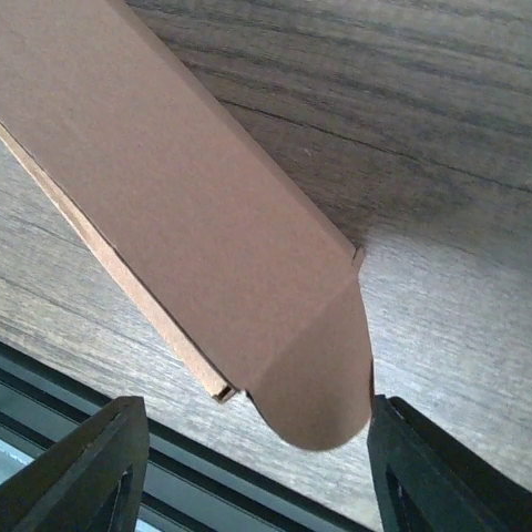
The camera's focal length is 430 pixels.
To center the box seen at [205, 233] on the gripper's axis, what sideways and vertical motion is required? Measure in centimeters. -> left by 1.1, up by 3.9
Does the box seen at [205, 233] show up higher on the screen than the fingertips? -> yes
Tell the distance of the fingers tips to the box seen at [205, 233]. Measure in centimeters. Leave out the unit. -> 4.3
